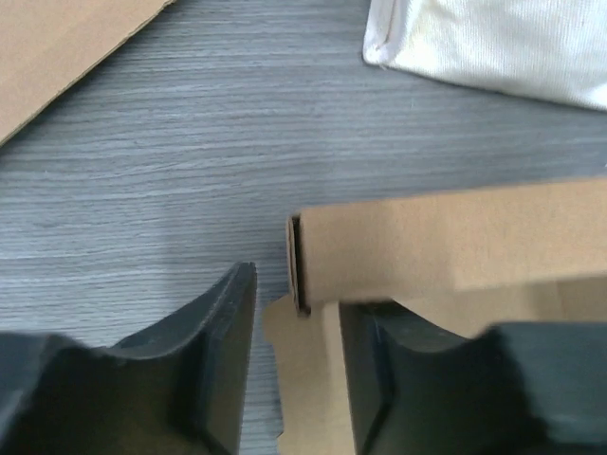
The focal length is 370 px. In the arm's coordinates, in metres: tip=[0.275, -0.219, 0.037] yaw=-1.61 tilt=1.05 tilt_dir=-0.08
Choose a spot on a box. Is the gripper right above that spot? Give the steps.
Box: at (470, 260)
Spot straight below the gripper: (295, 275)
Error right in the picture: about 0.039 m
Error up in the picture: about 0.001 m
Picture right, in the arm's axes = (cos(yaw), sin(yaw)) = (cos(-1.61), sin(-1.61)) = (-0.039, -0.999)
Picture up, in the arm's axes = (-sin(yaw), cos(yaw)) = (0.999, -0.039)
Move = error right * picture right + error up * picture up = 0.039 * (-0.039, -0.999) + 0.001 * (0.999, -0.039) = (-0.001, -0.039) m
Goal = tip + move = (0.275, -0.219) + (-0.001, -0.039) = (0.274, -0.258) m
Length of the move = sqrt((-0.001)^2 + (-0.039)^2) = 0.039 m
Lined up (within 0.02 m)? 0.039 >= 0.02, so no
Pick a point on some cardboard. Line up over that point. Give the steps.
Cardboard: at (53, 40)
Spot straight below the gripper: (295, 275)
Error right in the picture: about -0.110 m
Error up in the picture: about 0.108 m
Picture right, in the arm's axes = (cos(yaw), sin(yaw)) = (cos(-1.61), sin(-1.61)) = (-0.039, -0.999)
Picture up, in the arm's axes = (-sin(yaw), cos(yaw)) = (0.999, -0.039)
Move = error right * picture right + error up * picture up = -0.110 * (-0.039, -0.999) + 0.108 * (0.999, -0.039) = (0.112, 0.106) m
Goal = tip + move = (0.275, -0.219) + (0.112, 0.106) = (0.387, -0.113) m
Length of the move = sqrt(0.112^2 + 0.106^2) = 0.154 m
Lined up to begin with (within 0.02 m)? 0.154 >= 0.02, so no
